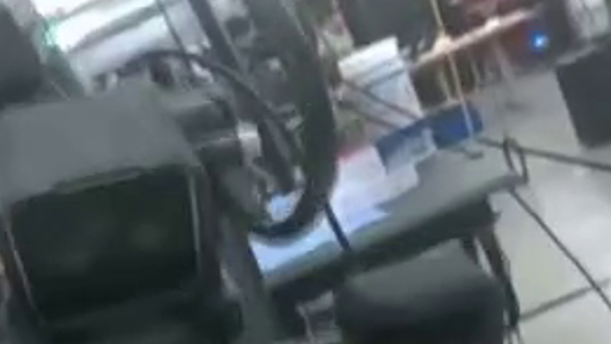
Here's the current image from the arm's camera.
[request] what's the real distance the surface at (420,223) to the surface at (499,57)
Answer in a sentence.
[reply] The distance from the surface at (420,223) to the surface at (499,57) is 389.0 cm.
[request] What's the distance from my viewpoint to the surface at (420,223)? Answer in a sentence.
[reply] Seen from the camera, the surface at (420,223) lies at a depth of 106.6 cm.
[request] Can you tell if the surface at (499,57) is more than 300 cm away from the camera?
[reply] yes
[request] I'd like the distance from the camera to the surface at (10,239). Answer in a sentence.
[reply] From the viewpoint of this photo, the surface at (10,239) is 16.6 cm away.
